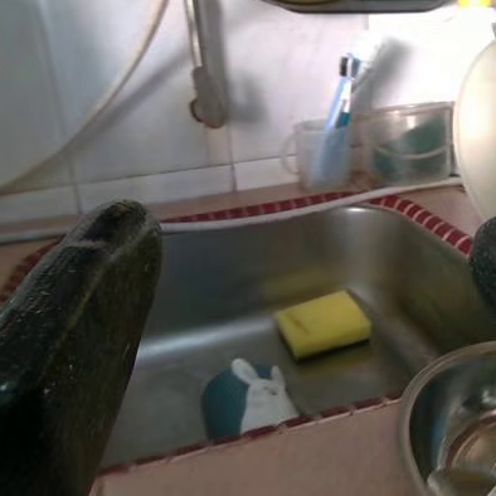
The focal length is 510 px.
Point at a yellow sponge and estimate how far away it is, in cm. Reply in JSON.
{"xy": [326, 322], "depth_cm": 58.8}
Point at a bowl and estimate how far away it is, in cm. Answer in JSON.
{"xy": [467, 414], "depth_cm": 25.6}
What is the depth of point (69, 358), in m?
0.06
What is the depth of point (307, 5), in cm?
58.5
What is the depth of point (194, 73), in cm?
53.6
